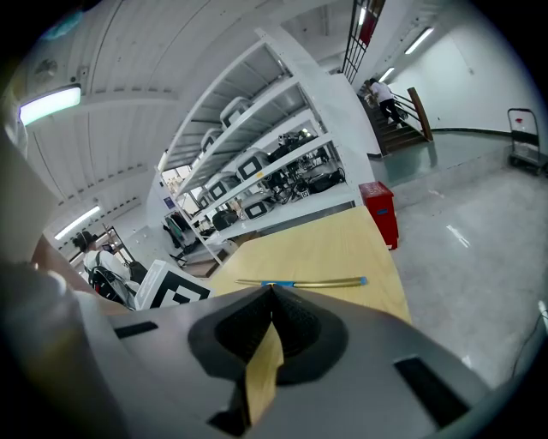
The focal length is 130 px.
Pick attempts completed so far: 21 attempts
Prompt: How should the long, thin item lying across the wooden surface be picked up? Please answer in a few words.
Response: Grip it gently near its middle.

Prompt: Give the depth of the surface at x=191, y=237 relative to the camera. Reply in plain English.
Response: It's 418.7cm away.

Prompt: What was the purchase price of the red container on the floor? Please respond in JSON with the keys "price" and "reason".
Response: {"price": null, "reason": "The price cannot be determined from the photo."}

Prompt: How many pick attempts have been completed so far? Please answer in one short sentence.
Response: So far, 21 pick attempts have been completed.

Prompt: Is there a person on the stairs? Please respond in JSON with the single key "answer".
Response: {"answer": "yes"}

